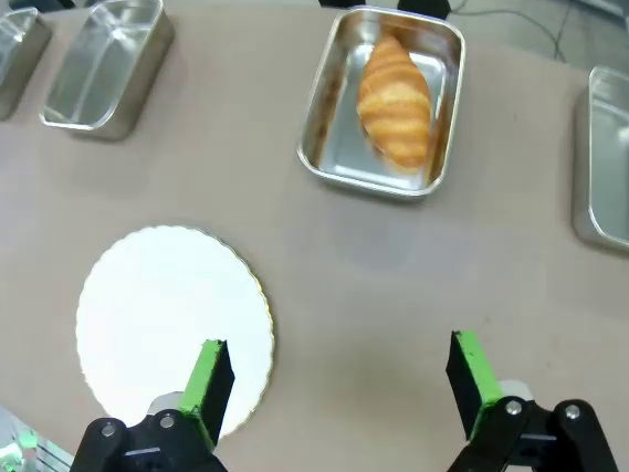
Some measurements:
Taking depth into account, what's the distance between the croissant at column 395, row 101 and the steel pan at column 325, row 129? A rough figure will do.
7 cm
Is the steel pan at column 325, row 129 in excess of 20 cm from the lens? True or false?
True
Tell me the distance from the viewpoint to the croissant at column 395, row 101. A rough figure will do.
34 cm
